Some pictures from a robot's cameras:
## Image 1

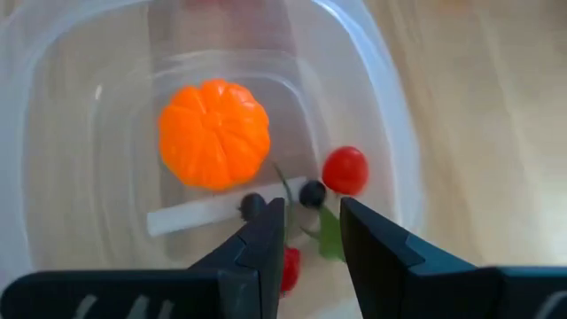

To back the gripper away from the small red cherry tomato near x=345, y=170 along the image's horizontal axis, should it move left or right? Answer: Left.
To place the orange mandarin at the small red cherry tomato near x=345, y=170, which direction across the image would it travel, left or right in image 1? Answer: Right.
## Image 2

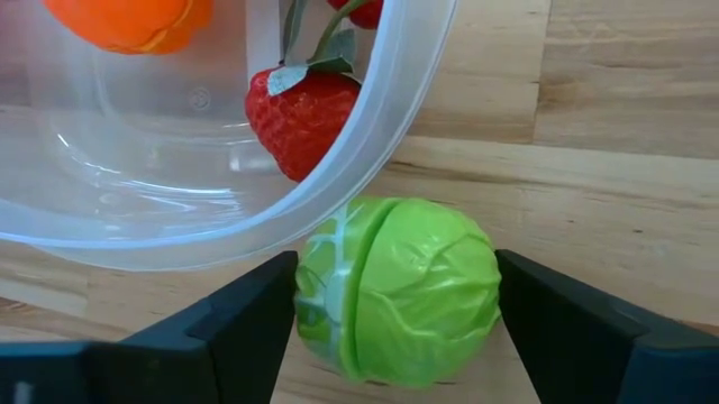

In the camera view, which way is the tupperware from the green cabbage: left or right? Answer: Left.
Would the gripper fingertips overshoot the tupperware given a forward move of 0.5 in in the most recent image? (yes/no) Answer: No.
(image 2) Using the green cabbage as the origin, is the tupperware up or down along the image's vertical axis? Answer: Up.
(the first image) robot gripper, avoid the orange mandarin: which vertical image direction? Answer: Down.
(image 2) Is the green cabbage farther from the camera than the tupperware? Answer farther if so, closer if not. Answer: Closer.
